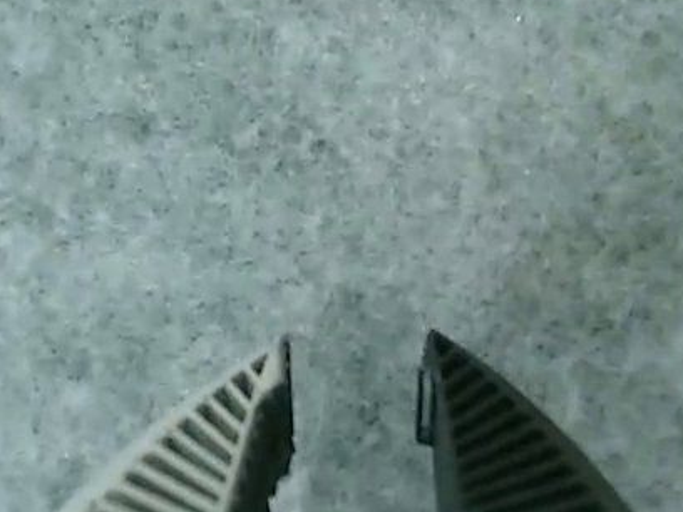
If you stretched a string from the point at (332,250) straight to the point at (588,156), how long would it be in inches?
Around 2.1 in.
I'd like the distance from the camera to the point at (332,250). I need it in inches.
Around 5.7 in.
Tell me the distance from the camera to the point at (76,246). I need it in inches.
Around 5.7 in.
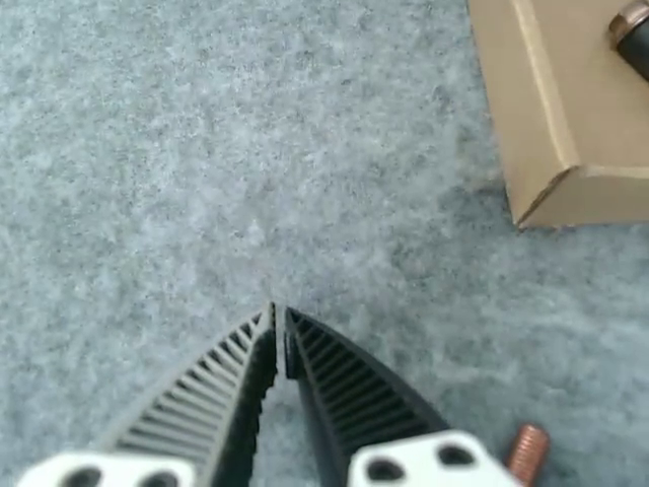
If you stretched a string from the point at (285,148) straight to the point at (115,393), how long would it be in inches?
Around 4.3 in.
I'd like the distance from the camera to the point at (285,148). I need it in inches.
Around 7.2 in.
Tell me the distance from the camera to the point at (115,393). I need it in inches.
Around 6.1 in.
